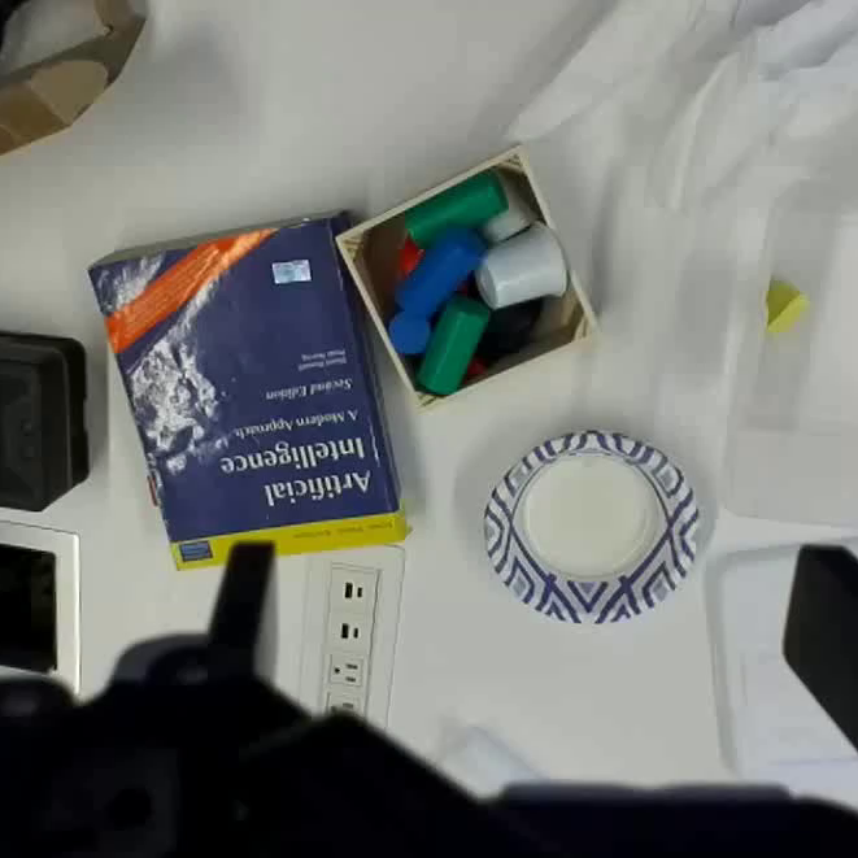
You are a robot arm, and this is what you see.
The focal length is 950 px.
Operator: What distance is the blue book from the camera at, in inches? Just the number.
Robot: 26.8
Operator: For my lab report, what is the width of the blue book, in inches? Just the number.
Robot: 7.2
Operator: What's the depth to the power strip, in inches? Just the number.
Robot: 31.0
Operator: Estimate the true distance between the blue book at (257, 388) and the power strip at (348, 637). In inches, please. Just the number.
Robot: 9.2
